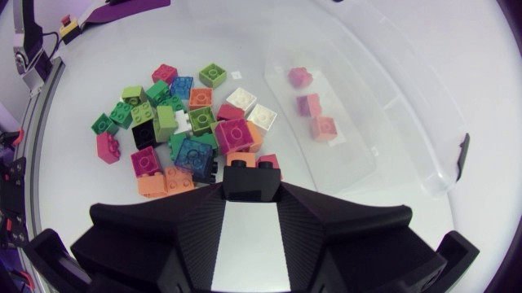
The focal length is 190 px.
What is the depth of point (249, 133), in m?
0.204
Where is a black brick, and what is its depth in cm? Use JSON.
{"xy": [254, 172], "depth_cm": 9.7}
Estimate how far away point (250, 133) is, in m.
0.221
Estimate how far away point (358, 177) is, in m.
0.149
